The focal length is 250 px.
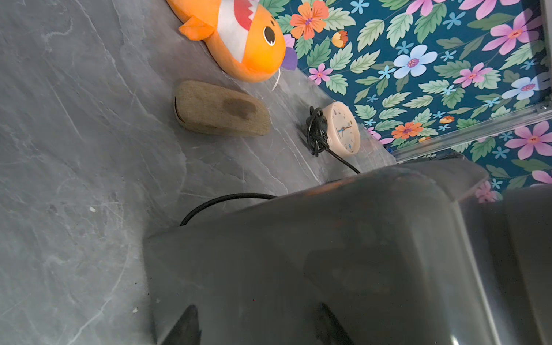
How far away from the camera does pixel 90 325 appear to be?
209 mm

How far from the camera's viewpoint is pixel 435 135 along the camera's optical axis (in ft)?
2.769

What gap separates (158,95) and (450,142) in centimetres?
87.0

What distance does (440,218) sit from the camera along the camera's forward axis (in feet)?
0.255

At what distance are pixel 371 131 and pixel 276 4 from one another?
0.497 m

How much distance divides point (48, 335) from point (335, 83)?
67.5 centimetres

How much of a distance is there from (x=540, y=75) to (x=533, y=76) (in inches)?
0.47

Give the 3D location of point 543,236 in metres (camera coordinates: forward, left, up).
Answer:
(0.092, -0.093, -0.021)

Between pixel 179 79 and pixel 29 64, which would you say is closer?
pixel 29 64

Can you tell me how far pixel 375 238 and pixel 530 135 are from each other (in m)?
0.896

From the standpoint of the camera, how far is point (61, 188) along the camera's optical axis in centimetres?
21.9

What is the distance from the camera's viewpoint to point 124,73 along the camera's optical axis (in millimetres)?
288

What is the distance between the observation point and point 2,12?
0.220 metres

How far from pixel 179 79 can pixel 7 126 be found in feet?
0.622

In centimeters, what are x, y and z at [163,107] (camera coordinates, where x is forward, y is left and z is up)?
(31.4, 14.8, 7.9)

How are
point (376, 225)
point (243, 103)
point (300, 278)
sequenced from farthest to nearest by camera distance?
point (243, 103) → point (300, 278) → point (376, 225)

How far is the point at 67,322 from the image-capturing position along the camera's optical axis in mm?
199

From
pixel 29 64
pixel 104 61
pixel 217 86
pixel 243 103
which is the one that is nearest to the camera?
pixel 29 64

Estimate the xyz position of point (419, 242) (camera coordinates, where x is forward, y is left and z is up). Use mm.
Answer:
(77, -43, -20)

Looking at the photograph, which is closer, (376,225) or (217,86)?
(376,225)

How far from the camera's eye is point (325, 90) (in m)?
0.682

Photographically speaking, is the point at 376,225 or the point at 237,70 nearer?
the point at 376,225

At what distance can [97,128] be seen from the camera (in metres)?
0.253
